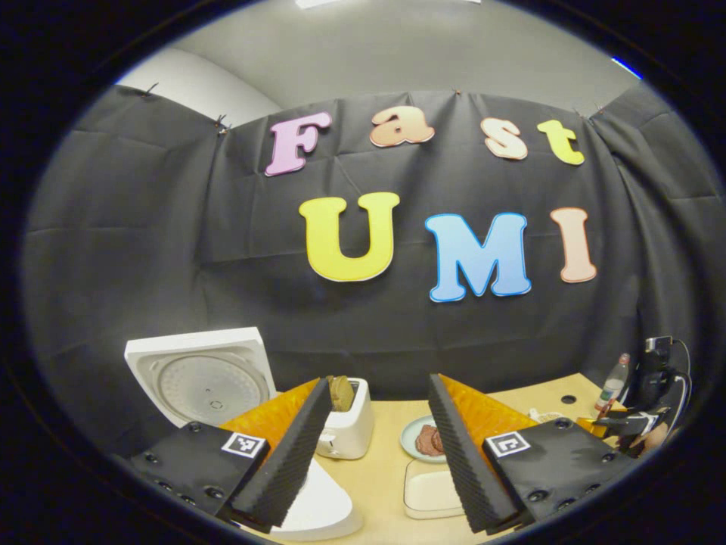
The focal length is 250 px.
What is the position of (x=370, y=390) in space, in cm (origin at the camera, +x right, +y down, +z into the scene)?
(2.4, 51.0, 82.4)

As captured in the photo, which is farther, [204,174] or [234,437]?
[204,174]

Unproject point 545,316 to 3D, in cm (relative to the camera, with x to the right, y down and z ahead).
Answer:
(63.4, 17.2, 65.4)

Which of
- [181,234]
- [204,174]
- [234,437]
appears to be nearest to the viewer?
[234,437]

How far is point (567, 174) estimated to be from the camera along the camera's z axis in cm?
60.5

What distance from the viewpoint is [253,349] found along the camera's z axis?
1.150 ft

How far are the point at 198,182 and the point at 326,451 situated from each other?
127.5 cm

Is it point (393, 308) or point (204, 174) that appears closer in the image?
point (393, 308)

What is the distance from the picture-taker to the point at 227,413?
0.342 m

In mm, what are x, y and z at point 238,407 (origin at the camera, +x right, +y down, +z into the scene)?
(-247, 294, 354)

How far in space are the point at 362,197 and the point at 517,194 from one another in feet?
1.851

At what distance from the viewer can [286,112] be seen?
915 mm

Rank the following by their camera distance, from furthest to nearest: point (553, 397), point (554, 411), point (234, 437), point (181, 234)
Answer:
point (181, 234)
point (553, 397)
point (554, 411)
point (234, 437)

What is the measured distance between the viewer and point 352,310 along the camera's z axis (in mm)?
828

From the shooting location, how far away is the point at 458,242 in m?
0.749

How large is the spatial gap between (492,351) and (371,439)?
1.735 ft

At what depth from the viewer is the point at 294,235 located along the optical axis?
2.837 ft

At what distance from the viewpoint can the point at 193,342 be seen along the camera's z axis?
0.967 feet

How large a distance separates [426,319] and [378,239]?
350 millimetres

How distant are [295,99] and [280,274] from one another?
99.34 inches

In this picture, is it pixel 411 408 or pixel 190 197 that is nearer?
pixel 411 408

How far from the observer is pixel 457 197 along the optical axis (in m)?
0.749

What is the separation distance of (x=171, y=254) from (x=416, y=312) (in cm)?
99.1
